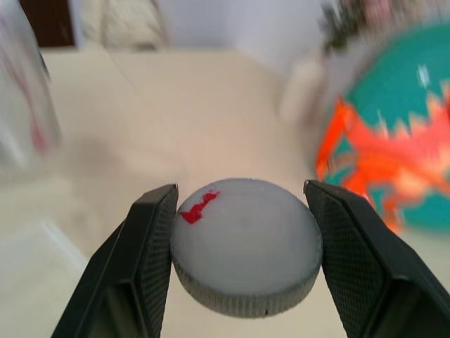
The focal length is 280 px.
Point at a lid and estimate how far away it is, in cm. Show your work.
Position in the image: (245, 243)
Opposite edges: (170, 248), (322, 248)
Apparent size = 322 - 170 = 152 px
Actual size ≈ 4.5 cm
Distance from the camera = focal length · actual size / apparent size = 280 · 4.5 / 152 = 8.3 cm
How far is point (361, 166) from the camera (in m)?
0.390
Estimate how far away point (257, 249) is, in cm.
7.8
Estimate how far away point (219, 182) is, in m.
0.103
